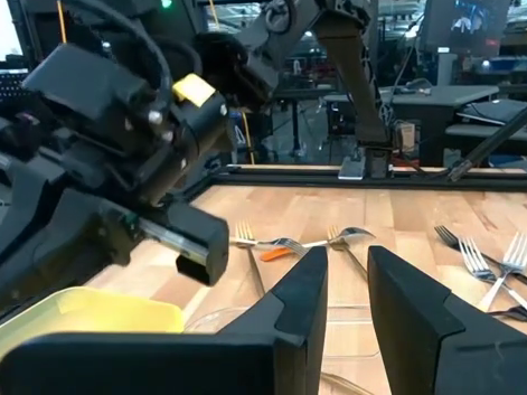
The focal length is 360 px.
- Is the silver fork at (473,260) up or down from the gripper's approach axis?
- Down.
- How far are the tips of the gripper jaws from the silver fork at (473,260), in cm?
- 40.8 cm.
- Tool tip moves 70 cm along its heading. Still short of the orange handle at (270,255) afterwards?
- Nope.
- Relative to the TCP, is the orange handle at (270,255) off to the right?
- Nope.
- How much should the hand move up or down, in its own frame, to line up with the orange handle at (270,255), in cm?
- Down: 18.6 cm.
